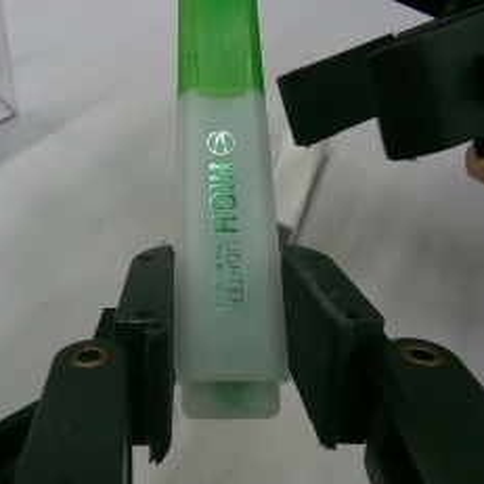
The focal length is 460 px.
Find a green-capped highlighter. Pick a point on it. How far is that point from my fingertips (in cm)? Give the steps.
Where the fingertips would meet: pixel (229, 281), depth ≈ 11.4 cm
Green-capped highlighter: pixel (229, 210), depth ≈ 9.0 cm
Ahead = object depth − fingertip depth = 9.0 − 11.4 = -2.4 cm
Right of the fingertips ≈ -0.2 cm
Down from the fingertips ≈ -1.6 cm
Total distance = √(ahead² + right² + down²) = √((-2.4)² + (-0.2)² + (-1.6)²) = 2.9 cm
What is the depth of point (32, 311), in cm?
17.9
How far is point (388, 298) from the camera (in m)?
0.211
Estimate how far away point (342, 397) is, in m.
0.073
